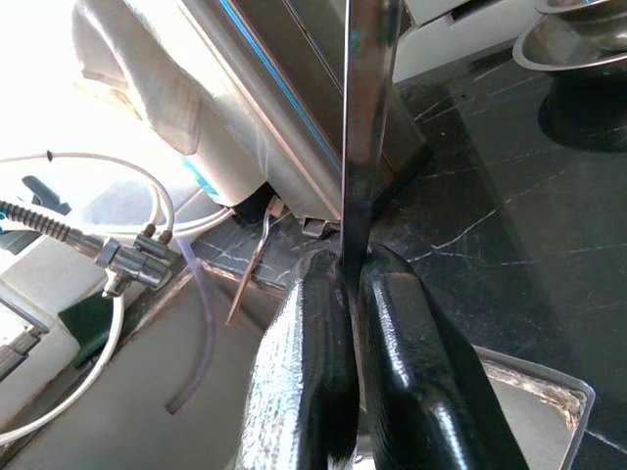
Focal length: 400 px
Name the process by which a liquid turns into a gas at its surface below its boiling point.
The process is called evaporation.

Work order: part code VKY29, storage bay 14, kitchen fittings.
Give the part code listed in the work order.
The part code is VKY29.

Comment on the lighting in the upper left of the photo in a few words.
Very bright and overexposed.

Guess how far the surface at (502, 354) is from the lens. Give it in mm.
161

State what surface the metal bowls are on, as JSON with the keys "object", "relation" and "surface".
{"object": "metal bowls", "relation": "on", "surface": "black countertop with white veins"}

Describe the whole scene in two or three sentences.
A pair of black gripper fingers holds a long, flat, shiny metal piece over a kitchen counter and sink. The counter is black with white veins, and there are metal bowls on it and a boxy metallic object nearby. Hoses and a metal fitting are on the left, near a bright, washed-out area.

